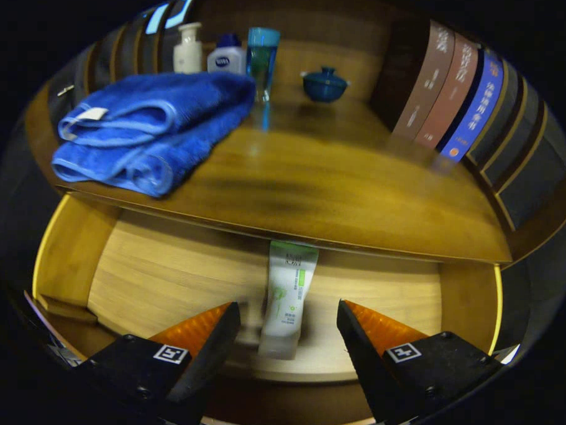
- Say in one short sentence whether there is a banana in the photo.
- No, there is no banana in the photo.
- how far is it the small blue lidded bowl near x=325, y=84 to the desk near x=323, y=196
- 212 mm
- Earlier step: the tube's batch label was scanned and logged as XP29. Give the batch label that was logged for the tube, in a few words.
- Batch label XP29
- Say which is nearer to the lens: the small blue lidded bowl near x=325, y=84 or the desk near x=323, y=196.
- the desk
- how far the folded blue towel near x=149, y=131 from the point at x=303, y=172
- 120 mm
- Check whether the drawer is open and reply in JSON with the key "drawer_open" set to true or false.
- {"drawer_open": true}
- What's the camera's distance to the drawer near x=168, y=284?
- 192 mm
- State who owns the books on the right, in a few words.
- Can't tell from the photo.
